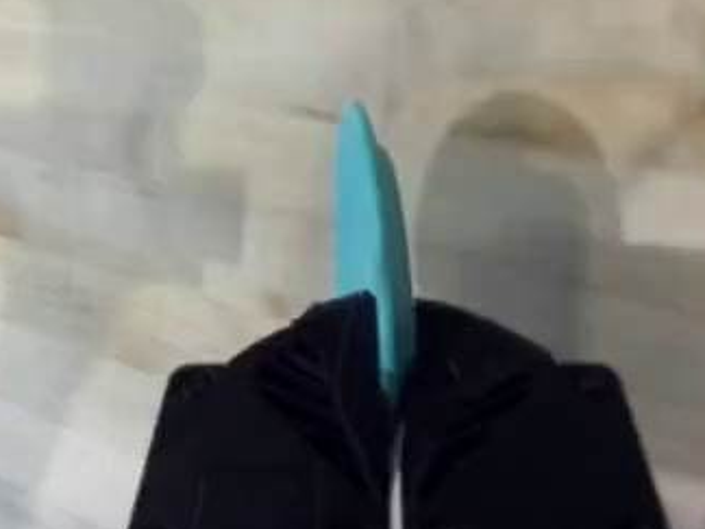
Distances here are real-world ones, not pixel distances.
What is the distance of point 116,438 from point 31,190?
0.135 m

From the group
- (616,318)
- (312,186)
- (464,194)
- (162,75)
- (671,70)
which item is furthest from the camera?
(162,75)

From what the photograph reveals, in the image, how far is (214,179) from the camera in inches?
14.22

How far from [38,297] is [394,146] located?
0.221 meters

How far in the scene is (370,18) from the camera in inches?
12.33

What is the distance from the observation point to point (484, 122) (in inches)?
11.73

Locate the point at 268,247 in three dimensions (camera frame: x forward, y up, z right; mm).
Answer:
(352, 8, -37)

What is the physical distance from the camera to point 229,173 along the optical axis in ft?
1.170

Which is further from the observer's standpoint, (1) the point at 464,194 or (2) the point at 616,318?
(1) the point at 464,194

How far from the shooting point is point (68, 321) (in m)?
0.417

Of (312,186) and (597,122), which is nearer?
(597,122)

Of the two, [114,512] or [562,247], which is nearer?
[562,247]

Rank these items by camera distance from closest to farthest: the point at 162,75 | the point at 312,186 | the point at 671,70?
the point at 671,70 < the point at 312,186 < the point at 162,75

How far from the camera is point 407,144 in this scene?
31.4 centimetres

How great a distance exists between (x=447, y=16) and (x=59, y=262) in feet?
0.779

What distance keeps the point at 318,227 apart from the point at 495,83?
96mm

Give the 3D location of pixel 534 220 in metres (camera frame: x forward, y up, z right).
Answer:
(0.295, 0.016, 0.068)

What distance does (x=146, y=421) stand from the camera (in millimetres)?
401

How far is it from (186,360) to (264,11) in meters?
0.165

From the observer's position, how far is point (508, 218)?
29.9 centimetres

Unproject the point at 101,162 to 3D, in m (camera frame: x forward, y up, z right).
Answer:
(0.391, 0.050, -0.122)

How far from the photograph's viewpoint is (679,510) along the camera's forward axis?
28.5cm

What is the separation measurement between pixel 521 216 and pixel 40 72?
254 mm
